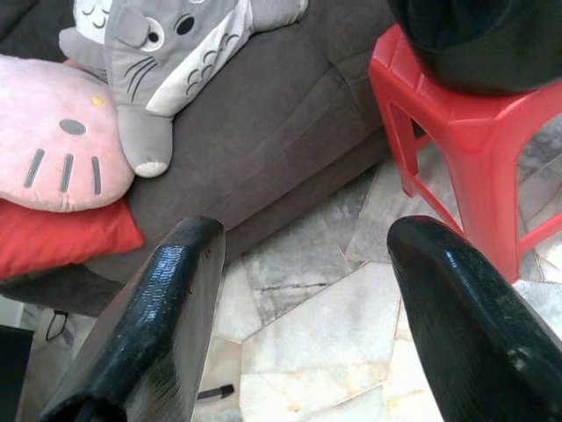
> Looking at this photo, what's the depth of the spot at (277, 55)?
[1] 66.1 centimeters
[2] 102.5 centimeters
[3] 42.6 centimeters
1
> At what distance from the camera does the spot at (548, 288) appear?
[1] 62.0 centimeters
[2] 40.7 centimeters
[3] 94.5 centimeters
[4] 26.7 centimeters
1
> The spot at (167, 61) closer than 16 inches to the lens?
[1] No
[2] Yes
1
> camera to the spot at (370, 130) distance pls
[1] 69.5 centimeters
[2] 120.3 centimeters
1
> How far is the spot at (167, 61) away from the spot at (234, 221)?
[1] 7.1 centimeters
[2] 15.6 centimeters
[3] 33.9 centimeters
3
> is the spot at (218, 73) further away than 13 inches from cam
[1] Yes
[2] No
1
